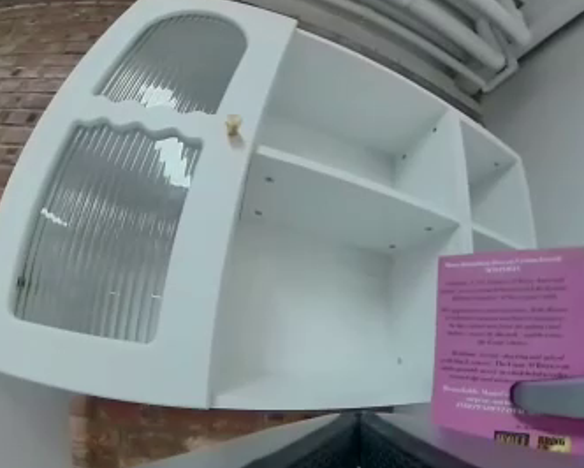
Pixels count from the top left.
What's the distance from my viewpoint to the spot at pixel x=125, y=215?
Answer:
29.8 cm or so.
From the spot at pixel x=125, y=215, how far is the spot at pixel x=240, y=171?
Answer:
About 14.1 cm apart.
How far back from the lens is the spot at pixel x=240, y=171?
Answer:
34.1 cm from the camera.
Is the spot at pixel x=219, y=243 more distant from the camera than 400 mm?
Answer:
No
